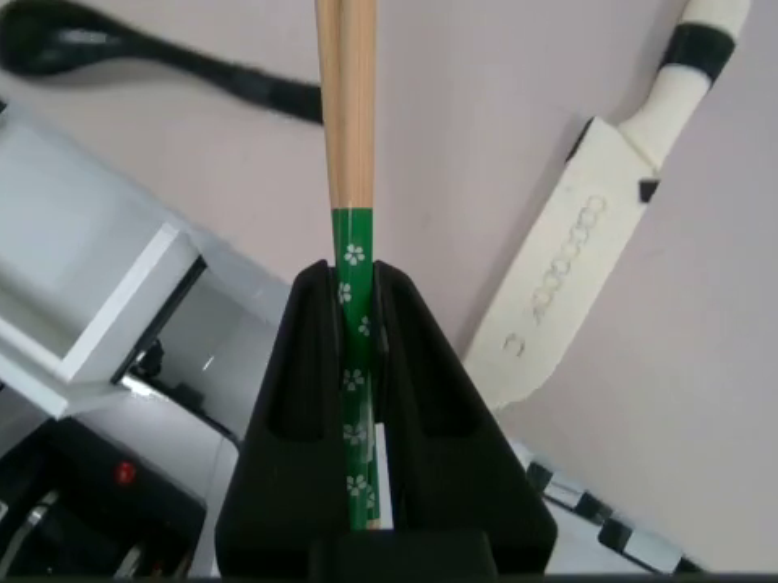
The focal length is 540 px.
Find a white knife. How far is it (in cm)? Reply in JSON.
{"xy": [561, 268], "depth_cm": 23.0}
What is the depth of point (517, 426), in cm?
23.9
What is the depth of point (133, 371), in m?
0.738
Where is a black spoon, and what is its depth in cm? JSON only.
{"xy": [52, 38], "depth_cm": 23.0}
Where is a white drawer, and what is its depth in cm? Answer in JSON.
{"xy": [20, 250], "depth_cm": 63.6}
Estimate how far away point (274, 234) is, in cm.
23.9
